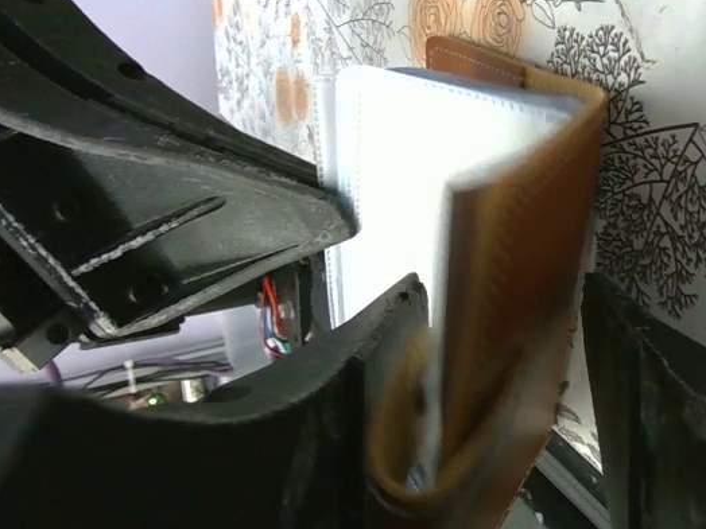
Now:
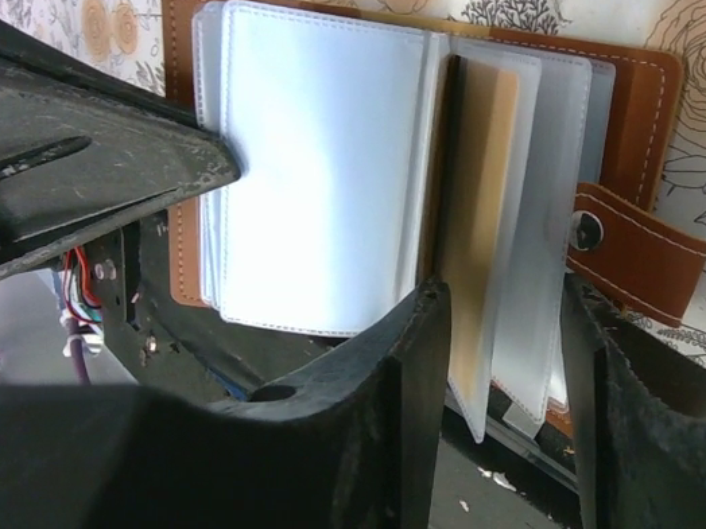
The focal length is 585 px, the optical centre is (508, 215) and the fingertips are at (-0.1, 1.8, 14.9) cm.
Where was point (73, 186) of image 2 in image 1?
[217, 240]
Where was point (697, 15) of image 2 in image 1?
out of view
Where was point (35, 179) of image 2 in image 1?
[187, 234]
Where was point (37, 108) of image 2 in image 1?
[181, 172]
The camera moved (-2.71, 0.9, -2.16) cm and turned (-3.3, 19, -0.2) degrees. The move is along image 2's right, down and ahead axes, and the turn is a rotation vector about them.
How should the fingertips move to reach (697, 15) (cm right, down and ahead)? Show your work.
In image 1: out of view, so can't triangulate
Depth by eye ≈ 13.2 cm
Right of the camera = (x - centre x) * depth / focal length = (697 - 508) * 13.2 / 585 = 4.3 cm
Down from the camera = (y - centre y) * depth / focal length = (15 - 215) * 13.2 / 585 = -4.5 cm
Offset = (right, down, depth) - fingertips = (4.3, -4.5, 13.2) - (-0.1, 1.8, 14.9) = (4.4, -6.3, -1.7) cm
Between the fingers? no
